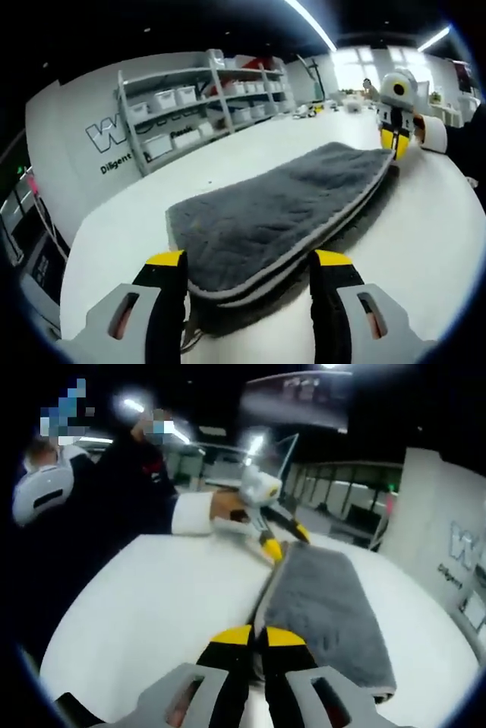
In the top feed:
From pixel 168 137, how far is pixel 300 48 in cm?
492.2

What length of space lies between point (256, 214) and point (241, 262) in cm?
6.0

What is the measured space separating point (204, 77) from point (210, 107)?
644 mm

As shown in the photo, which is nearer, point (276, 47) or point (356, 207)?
point (356, 207)

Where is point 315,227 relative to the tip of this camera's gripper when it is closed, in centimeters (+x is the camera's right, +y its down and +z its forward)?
(6.2, -1.1, 0.1)

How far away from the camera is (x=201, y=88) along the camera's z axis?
2727mm

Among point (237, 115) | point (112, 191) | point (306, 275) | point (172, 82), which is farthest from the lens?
point (237, 115)

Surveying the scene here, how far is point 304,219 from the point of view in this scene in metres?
0.14

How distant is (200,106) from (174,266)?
127.14 inches

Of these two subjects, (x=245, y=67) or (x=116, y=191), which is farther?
(x=245, y=67)

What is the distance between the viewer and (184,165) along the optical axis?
2.239 ft

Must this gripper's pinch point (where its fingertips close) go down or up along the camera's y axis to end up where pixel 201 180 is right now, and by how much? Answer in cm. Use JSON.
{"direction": "up", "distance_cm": 5.2}

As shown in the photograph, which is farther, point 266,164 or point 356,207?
point 266,164

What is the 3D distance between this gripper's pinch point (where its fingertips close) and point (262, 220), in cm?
3.6

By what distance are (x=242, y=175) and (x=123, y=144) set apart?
241.6 centimetres

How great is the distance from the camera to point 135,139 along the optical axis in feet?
4.91

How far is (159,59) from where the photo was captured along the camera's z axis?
6.579ft

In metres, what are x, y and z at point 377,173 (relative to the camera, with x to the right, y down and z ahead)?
(0.170, -0.011, 0.158)

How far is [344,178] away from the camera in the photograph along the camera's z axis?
0.579 ft

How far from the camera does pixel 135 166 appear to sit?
2055mm

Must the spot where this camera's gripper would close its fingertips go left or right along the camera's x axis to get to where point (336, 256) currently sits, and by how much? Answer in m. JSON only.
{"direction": "right", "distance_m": 0.063}

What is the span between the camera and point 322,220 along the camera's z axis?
0.429 feet

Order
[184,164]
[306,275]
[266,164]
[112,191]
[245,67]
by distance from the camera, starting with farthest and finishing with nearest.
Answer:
1. [245,67]
2. [112,191]
3. [184,164]
4. [266,164]
5. [306,275]

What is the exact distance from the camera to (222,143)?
3.080ft

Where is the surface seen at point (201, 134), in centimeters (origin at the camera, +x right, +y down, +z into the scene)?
(-72.9, -77.5, 252.9)

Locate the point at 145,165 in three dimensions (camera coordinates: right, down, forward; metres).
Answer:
(-1.203, -0.189, 1.667)

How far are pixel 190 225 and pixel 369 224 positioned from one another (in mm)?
203
